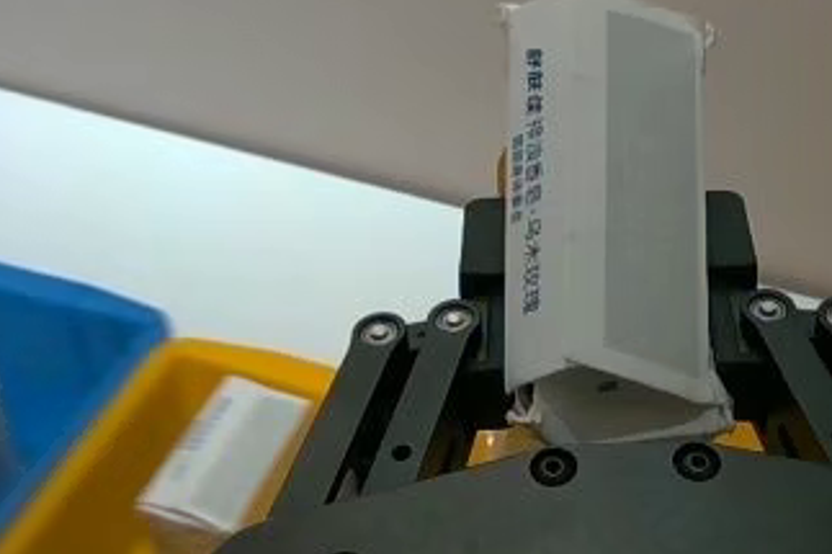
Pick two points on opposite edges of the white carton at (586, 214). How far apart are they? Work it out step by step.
True size ≈ 3.0 cm
Endpoints: (507, 219), (705, 208)
Size in the image = √((705 - 507)² + (219 - 208)²) = 198 px
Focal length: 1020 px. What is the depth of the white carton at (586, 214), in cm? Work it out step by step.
Distance = focal length · true size / size in the image = 1020 · 3.0 / 198 = 15.5 cm
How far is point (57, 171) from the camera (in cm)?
65.2
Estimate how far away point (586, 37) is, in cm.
15.9
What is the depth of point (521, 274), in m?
0.150
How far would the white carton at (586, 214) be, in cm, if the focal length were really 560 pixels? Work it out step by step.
Distance = focal length · true size / size in the image = 560 · 3.0 / 198 = 8.5 cm
